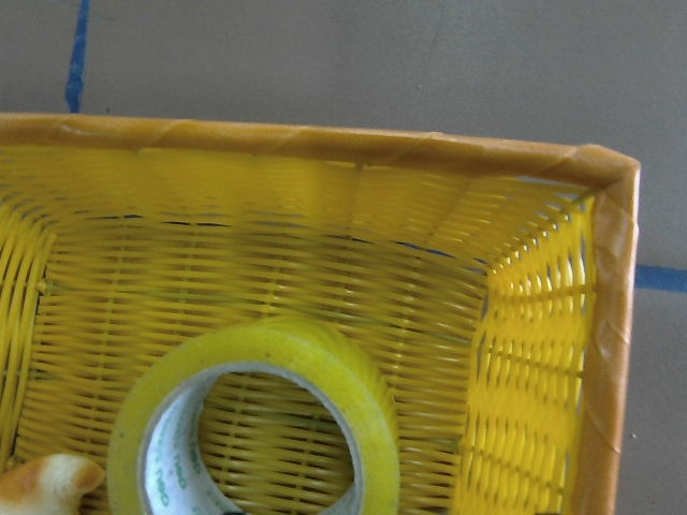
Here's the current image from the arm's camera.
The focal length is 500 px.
Please identify which of the surface at (154,179) and the surface at (155,74) is nearest the camera.
the surface at (154,179)
So how far away from us is the surface at (570,137) in this picture?
approx. 228 millimeters
The surface at (129,50): less than 200 millimeters from camera? Yes or no?
no
does the camera sit more than 100 millimeters from the surface at (276,421)
Yes or no?
yes
